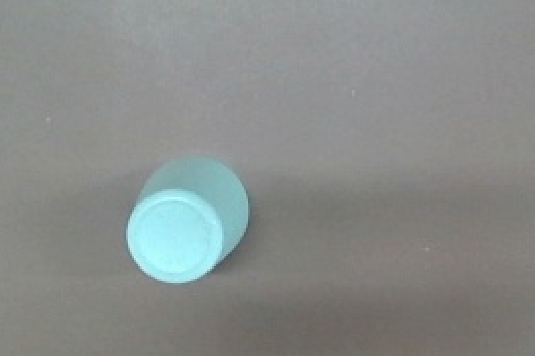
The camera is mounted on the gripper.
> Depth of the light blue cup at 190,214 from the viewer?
458 mm
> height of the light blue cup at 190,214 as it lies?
82 mm
